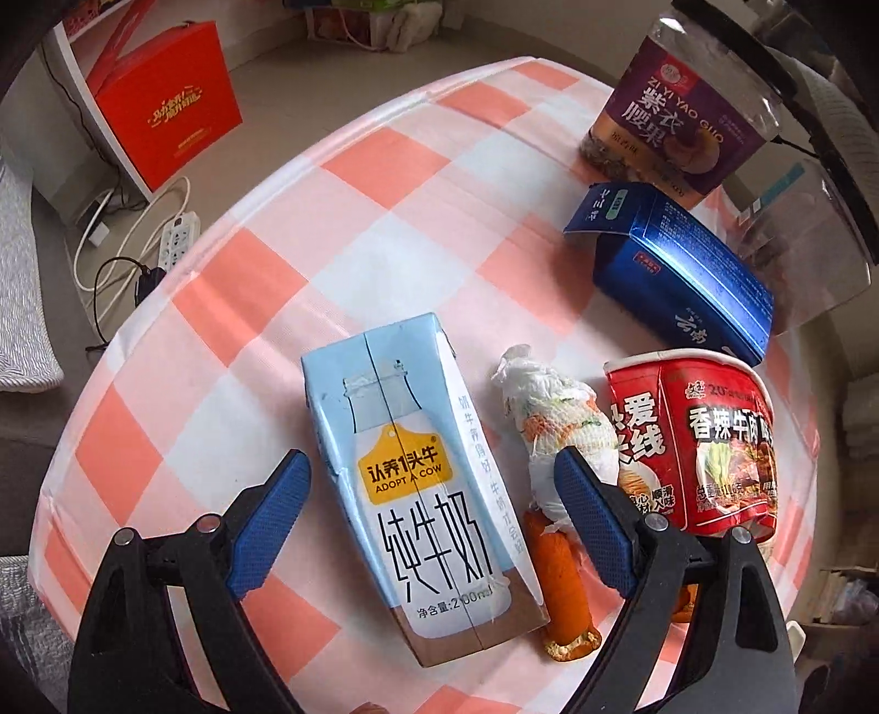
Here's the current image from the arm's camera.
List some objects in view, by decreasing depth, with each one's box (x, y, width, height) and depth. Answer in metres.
1. white power strip: [158, 211, 43, 61]; 0.398 m
2. blue box: [565, 182, 209, 184]; 0.129 m
3. white plastic wrapped food: [492, 345, 127, 188]; 0.119 m
4. orange carrot: [524, 510, 78, 151]; 0.103 m
5. blue milk carton: [302, 314, 246, 352]; 0.099 m

